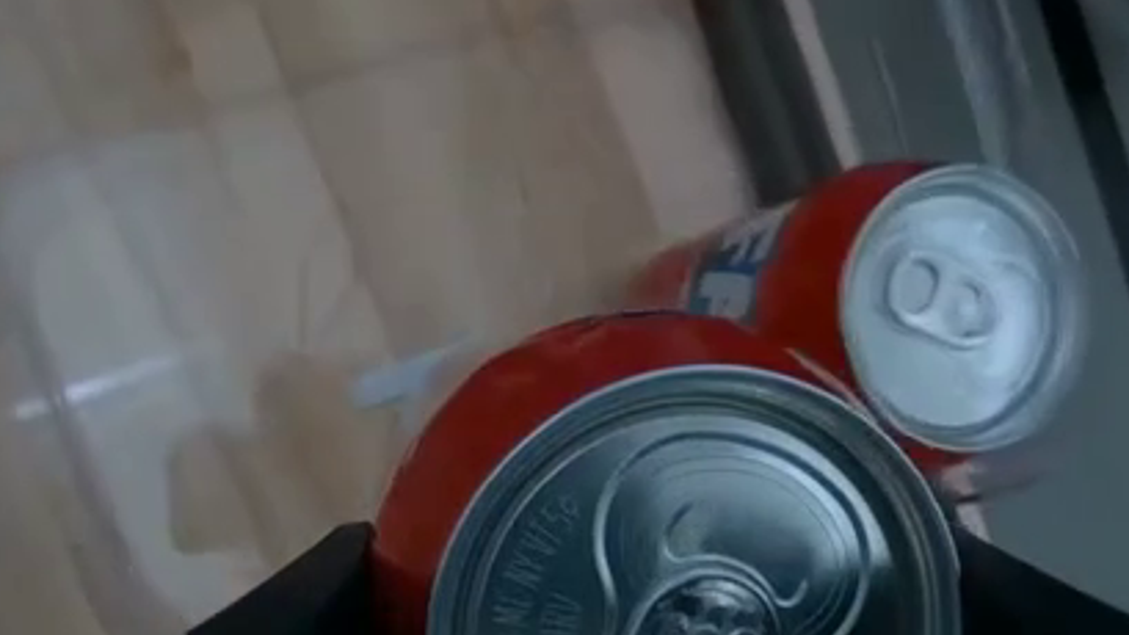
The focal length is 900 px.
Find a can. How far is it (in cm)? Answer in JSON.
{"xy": [666, 567], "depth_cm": 8.2}
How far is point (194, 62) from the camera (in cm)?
25.7
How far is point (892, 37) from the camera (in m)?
0.309
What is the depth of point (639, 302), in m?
0.287
